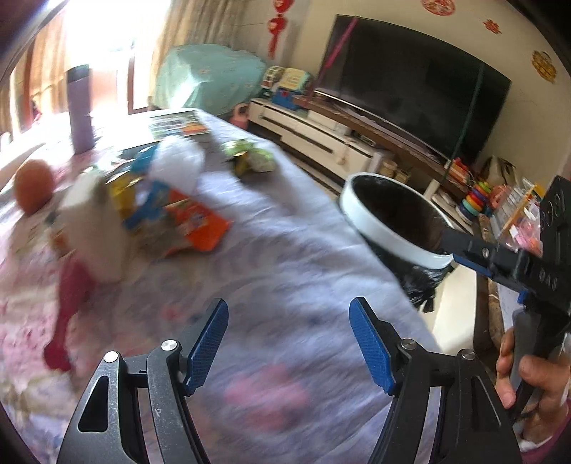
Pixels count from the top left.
<question>How far is the TV at [410, 82] to the white-rimmed trash bin at [385, 228]?
(A) 33.3 inches
(B) 50.3 inches
(C) 76.1 inches</question>
<answer>(B)</answer>
<question>Which one is deeper in the image, the white-rimmed trash bin at [385, 228] or the low white cabinet at [321, 136]?
(A) the white-rimmed trash bin
(B) the low white cabinet</question>
<answer>(B)</answer>
<question>the TV at [410, 82] vs the orange wrapper at [193, 221], which is further away
(A) the orange wrapper
(B) the TV</question>
<answer>(B)</answer>
<question>distance camera the green packet at [250, 157]
(A) 49.3 inches
(B) 12.3 inches
(C) 31.0 inches
(D) 19.5 inches</question>
<answer>(B)</answer>
